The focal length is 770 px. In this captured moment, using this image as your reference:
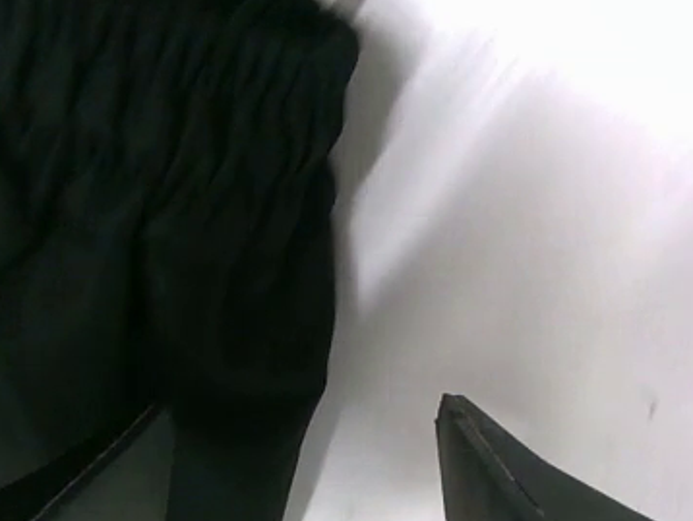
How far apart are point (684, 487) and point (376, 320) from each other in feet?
0.236

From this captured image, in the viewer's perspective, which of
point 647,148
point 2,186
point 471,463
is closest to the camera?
point 471,463

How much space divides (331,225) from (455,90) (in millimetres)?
40

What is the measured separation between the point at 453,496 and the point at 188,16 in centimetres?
10.1

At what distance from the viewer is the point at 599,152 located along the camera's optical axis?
0.138 m

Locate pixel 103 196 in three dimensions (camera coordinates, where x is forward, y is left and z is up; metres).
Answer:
(0.159, 0.050, 0.013)

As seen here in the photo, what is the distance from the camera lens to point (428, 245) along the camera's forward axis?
0.521 feet

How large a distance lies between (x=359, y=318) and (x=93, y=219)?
61mm

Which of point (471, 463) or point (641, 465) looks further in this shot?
point (641, 465)

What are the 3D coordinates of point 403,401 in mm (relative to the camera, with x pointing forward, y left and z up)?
(176, -13, -33)

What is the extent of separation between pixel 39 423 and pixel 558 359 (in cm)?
11.5

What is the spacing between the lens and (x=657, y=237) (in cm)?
13.8

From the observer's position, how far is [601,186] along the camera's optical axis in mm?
139

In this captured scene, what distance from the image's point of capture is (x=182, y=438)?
0.558 feet

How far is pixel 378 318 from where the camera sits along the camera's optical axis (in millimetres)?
171

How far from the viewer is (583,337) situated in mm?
151

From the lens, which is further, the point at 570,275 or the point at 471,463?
the point at 570,275

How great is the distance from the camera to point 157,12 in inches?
5.85

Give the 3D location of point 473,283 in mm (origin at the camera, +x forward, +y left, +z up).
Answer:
(157, -26, -5)

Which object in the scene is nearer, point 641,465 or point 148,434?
point 148,434

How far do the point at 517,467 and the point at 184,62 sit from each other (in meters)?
0.098

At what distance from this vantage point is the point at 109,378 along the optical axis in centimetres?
16.6

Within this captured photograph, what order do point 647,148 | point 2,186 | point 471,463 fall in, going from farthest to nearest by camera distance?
point 2,186, point 647,148, point 471,463
